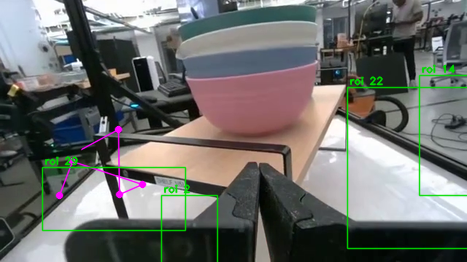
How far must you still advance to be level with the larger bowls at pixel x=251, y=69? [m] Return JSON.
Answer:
{"result_m": 0.129}
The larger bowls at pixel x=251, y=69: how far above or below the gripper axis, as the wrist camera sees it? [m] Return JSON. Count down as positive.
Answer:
{"down_m": -0.033}
